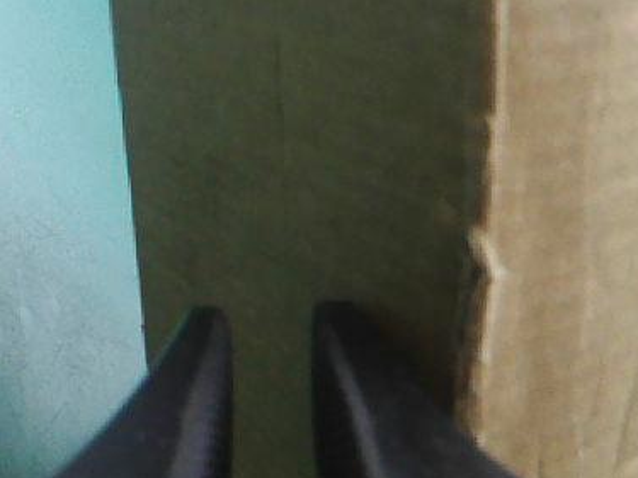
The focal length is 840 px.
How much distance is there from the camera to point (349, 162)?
112mm

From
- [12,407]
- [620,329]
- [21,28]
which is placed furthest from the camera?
[21,28]

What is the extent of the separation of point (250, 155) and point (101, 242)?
0.360 m

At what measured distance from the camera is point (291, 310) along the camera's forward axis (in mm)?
133

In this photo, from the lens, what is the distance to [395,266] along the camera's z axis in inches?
4.36

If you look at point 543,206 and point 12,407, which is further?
point 12,407

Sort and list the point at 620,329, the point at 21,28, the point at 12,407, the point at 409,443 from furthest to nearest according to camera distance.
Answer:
the point at 21,28 > the point at 12,407 > the point at 620,329 > the point at 409,443

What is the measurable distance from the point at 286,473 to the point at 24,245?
32.2 cm

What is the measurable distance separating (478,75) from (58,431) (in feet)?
1.169

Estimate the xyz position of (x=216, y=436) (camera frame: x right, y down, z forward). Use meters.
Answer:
(-0.011, 0.022, 0.097)

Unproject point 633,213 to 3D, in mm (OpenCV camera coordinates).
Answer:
(41, -4, 114)

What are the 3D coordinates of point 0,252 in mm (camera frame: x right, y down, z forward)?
(-160, 7, 418)

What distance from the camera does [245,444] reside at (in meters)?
0.156

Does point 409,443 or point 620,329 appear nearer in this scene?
point 409,443

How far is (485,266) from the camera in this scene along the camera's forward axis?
0.329 feet

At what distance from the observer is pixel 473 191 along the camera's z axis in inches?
3.84

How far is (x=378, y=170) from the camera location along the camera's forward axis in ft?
0.356

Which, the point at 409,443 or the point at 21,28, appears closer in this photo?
the point at 409,443

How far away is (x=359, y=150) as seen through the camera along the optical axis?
11.0 centimetres

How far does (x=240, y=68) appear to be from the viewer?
127 mm

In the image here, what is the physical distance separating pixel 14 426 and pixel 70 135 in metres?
0.180

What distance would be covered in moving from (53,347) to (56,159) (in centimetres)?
11.5
